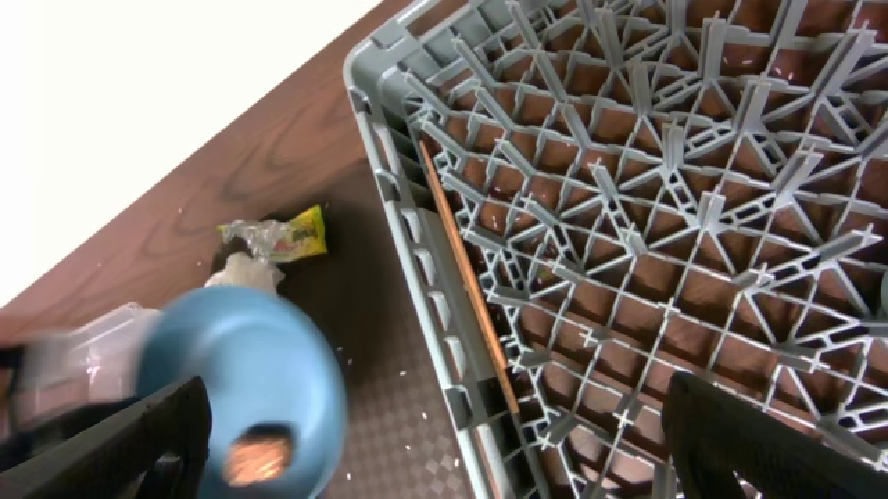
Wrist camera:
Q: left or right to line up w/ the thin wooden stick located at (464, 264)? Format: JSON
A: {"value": "right"}
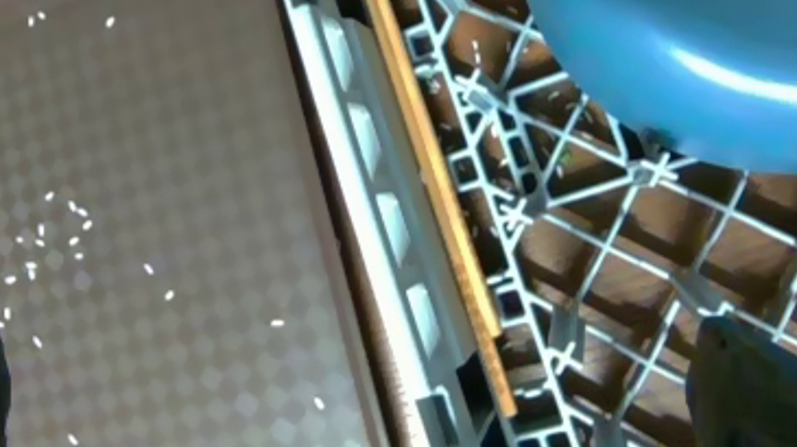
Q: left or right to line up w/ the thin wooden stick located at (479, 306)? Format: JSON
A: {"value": "right"}
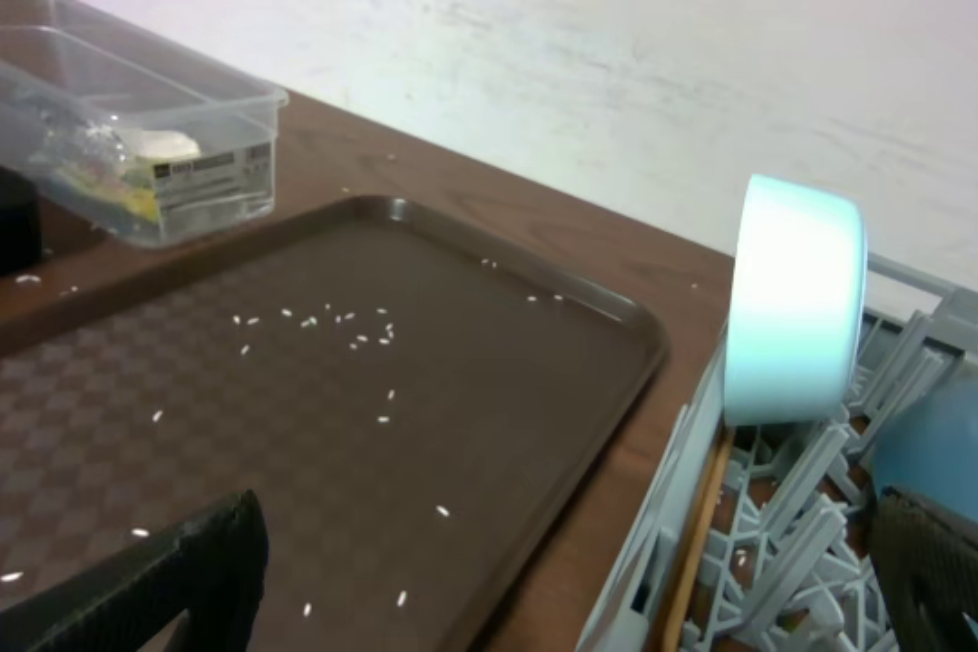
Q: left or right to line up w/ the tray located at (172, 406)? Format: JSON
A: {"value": "left"}
